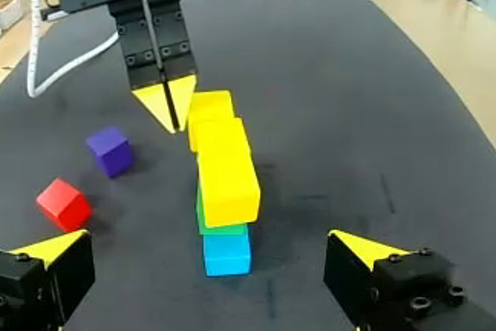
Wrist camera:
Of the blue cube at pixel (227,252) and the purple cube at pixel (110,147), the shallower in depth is the blue cube.
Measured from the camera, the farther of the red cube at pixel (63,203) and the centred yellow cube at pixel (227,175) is the red cube.
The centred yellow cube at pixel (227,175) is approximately three centimetres in width.
